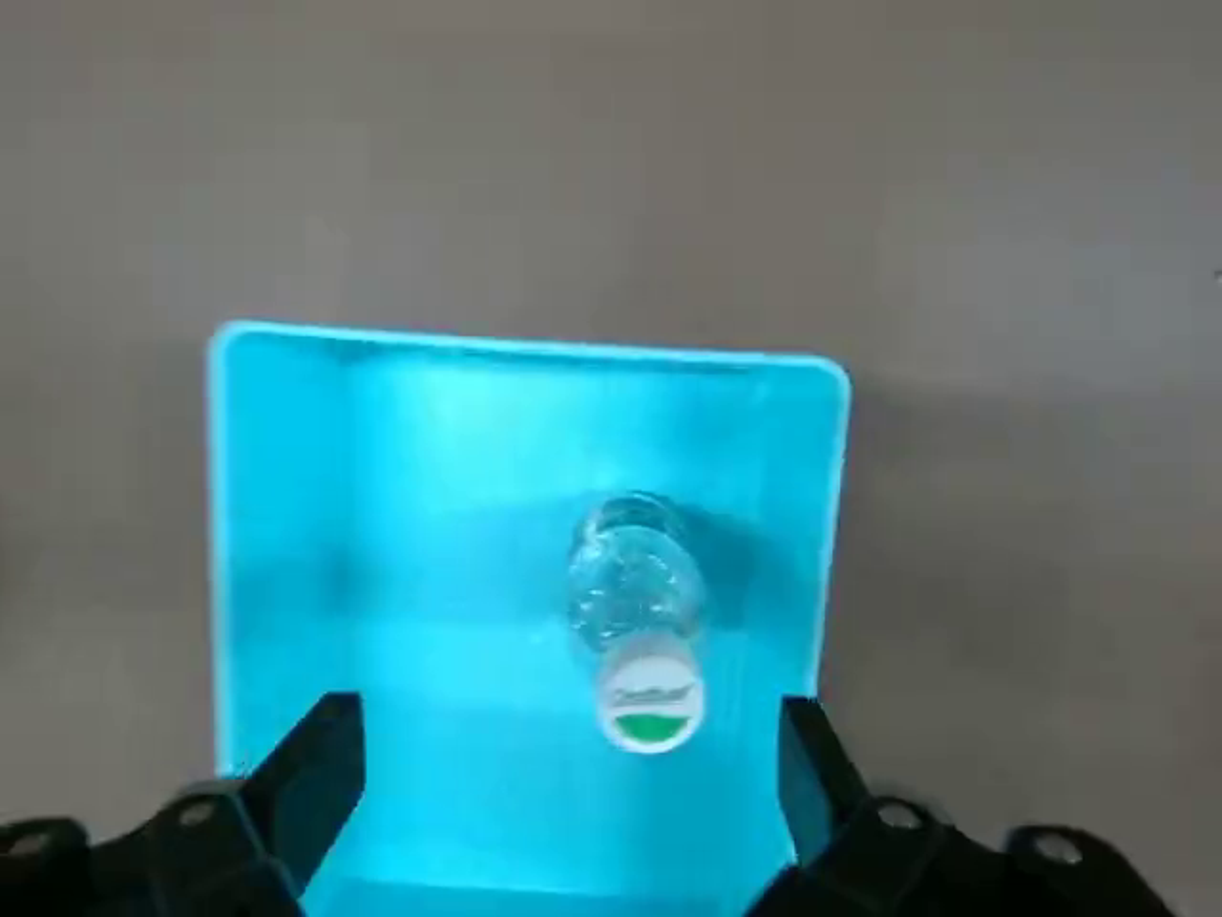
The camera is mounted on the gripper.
Horizontally in the image, the blue tray at (x=405, y=478) is, relative to the lid, to the left.
Toward the lid, the blue tray at (x=405, y=478) must move in the image in this vertical direction: down.
Along the camera's depth axis, the blue tray at (x=405, y=478) relative to the lid is farther.
